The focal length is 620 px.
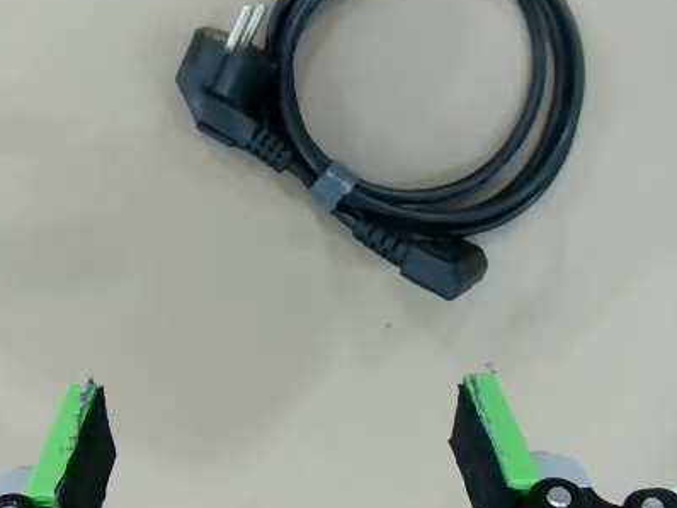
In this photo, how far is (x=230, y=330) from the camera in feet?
0.887

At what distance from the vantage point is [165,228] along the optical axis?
26.3 cm

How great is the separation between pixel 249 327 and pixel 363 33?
0.142 meters

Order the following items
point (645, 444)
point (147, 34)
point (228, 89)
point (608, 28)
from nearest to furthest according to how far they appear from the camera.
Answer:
point (228, 89) < point (147, 34) < point (608, 28) < point (645, 444)

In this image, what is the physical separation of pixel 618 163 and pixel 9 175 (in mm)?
291

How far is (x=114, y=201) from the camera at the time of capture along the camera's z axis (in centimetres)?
25.9

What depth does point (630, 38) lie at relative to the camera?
0.281 metres

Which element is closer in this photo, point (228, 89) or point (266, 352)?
point (228, 89)

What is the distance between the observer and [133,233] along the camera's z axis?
26.1 centimetres

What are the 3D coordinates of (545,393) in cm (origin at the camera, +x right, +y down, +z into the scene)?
(10.4, 6.8, 29.2)

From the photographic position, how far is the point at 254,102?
0.802ft

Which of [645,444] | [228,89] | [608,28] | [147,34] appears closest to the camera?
[228,89]

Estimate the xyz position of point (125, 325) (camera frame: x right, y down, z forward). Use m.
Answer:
(-0.096, 0.032, 0.264)

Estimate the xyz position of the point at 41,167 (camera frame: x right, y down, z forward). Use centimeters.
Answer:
(-13.2, -4.0, 25.3)

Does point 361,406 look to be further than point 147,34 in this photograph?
Yes

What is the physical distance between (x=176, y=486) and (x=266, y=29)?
0.216 m

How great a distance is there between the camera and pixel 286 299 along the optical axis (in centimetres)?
27.2

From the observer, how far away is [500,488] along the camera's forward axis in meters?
0.108

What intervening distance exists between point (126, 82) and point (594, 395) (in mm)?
274

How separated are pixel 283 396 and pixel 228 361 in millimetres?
30

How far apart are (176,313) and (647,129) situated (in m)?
0.249

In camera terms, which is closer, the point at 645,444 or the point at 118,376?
the point at 118,376

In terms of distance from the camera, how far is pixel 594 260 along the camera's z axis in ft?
0.946
